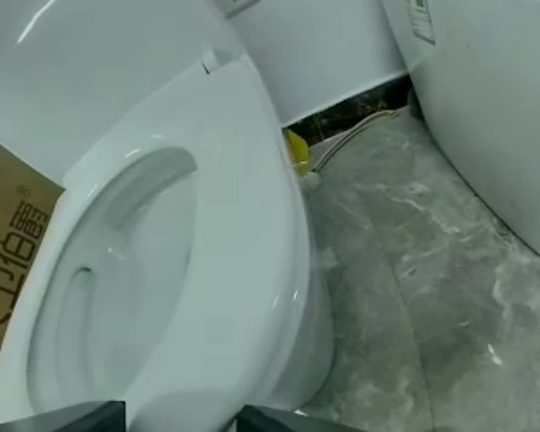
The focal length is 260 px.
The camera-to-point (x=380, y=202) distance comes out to 0.609m.
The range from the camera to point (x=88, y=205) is 0.299m.
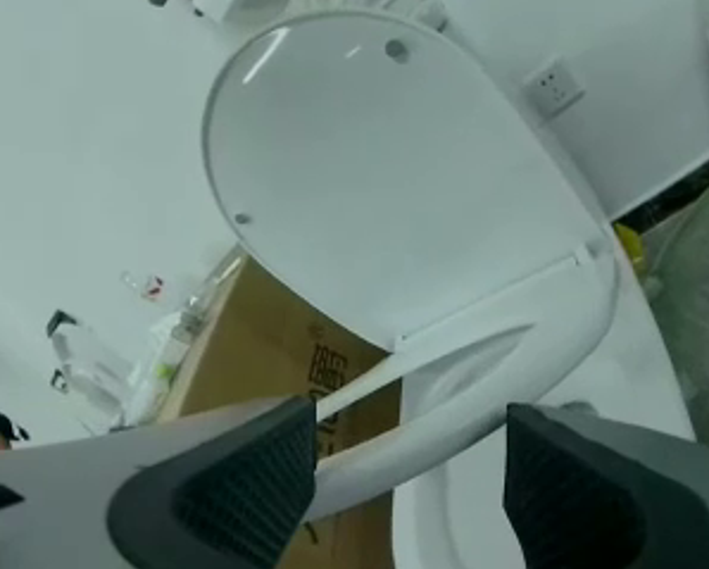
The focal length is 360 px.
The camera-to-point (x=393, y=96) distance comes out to 0.279m.
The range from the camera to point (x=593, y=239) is 0.328m.
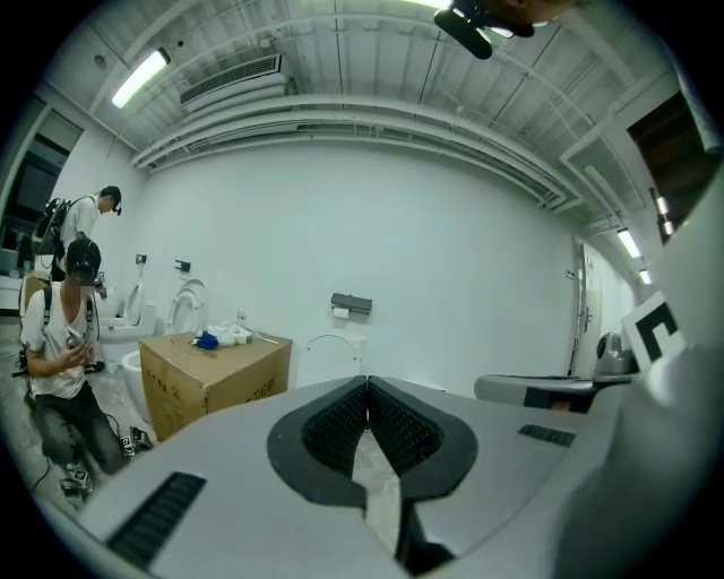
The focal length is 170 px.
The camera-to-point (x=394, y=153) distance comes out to 1.335m.
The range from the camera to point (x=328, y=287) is 1.253m.
